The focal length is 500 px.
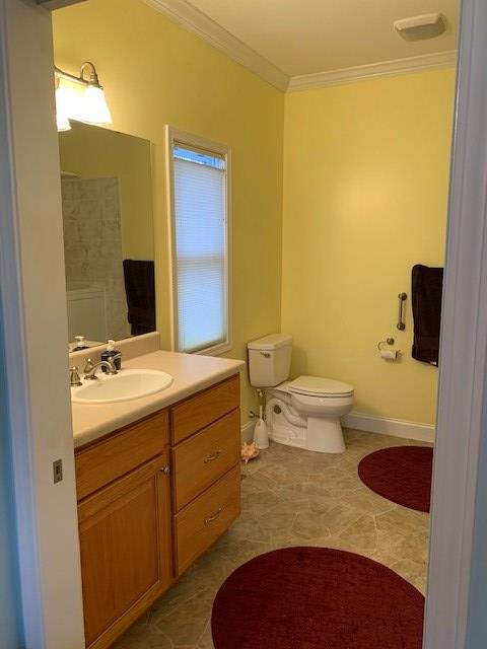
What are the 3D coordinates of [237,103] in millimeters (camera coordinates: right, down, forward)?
(-35, -1397, 3176)

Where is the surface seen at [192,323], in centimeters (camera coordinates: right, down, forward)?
(-30, 0, 289)

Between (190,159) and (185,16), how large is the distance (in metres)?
0.70

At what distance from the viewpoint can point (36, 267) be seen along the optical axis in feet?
3.88

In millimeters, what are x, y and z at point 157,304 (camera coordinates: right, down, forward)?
(-443, -102, 2590)

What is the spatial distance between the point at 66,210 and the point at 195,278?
92 cm

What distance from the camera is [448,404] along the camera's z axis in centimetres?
74

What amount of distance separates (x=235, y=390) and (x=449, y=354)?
1.64 meters

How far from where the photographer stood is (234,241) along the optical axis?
3.28 meters

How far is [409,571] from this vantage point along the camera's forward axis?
221 centimetres

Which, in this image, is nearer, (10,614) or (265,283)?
(10,614)

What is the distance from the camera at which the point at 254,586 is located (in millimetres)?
2125

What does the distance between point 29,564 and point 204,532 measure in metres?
1.00

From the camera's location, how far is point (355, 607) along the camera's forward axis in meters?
2.01

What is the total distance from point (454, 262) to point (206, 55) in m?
2.61

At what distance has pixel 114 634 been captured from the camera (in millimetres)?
1675

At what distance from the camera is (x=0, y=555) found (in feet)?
4.17

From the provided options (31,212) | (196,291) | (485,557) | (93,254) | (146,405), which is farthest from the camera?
(196,291)

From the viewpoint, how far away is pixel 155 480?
1.83m

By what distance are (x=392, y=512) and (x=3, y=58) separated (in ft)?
8.61

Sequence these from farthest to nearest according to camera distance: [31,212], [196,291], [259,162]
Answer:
[259,162] → [196,291] → [31,212]

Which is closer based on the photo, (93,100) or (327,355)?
(93,100)

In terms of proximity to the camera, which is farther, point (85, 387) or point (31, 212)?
point (85, 387)
